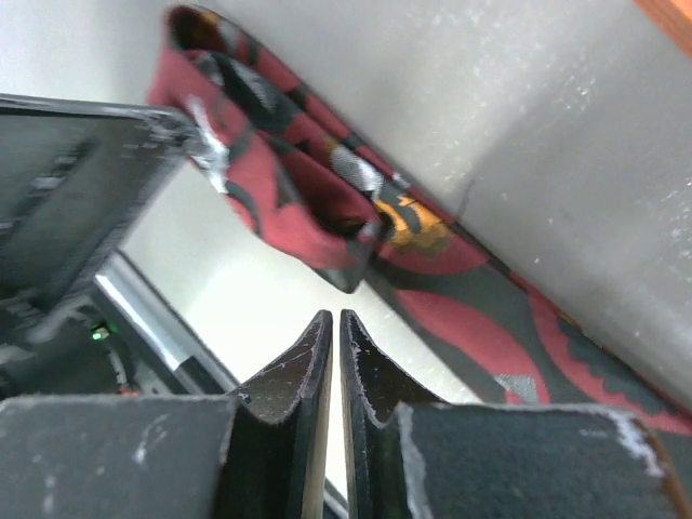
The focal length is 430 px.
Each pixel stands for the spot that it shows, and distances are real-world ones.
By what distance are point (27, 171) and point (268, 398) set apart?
0.090m

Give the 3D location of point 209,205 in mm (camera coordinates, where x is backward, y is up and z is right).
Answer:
(-197, 27, -63)

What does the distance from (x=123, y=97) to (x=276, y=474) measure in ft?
0.671

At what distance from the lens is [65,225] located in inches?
4.61

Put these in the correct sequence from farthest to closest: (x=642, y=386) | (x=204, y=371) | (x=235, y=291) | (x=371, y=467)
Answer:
(x=204, y=371)
(x=235, y=291)
(x=642, y=386)
(x=371, y=467)

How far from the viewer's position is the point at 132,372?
27.8 centimetres

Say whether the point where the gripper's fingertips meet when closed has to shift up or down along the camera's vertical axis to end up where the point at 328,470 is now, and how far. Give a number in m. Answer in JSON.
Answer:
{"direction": "down", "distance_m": 0.093}

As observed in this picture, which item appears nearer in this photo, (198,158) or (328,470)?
(198,158)

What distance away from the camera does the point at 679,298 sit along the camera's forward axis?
4.44 inches

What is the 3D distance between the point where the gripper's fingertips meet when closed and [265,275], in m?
0.058

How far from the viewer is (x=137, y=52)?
0.600 feet

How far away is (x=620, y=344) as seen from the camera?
12.5cm

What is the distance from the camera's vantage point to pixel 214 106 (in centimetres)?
13.6

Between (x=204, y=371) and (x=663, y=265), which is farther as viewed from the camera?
(x=204, y=371)

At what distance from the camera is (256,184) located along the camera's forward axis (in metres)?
0.135

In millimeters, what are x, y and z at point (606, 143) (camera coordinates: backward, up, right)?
(-108, 31, 67)

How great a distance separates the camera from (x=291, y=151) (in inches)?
5.41

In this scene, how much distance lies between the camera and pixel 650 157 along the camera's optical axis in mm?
105

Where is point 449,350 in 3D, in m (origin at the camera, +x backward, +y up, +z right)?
(-0.146, -0.030, 0.036)

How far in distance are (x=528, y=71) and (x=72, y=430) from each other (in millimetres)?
123

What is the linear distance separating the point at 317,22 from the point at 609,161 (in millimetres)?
97

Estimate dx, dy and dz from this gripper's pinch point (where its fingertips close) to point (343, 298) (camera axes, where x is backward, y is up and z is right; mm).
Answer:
(-26, 5, 3)

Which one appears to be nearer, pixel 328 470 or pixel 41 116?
pixel 41 116

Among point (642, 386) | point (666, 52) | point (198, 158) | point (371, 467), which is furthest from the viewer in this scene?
point (198, 158)

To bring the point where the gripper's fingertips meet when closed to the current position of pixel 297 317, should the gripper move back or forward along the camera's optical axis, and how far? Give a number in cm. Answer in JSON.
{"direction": "forward", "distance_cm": 4.5}

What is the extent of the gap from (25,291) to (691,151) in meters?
0.170

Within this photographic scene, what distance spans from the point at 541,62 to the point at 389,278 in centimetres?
7.7
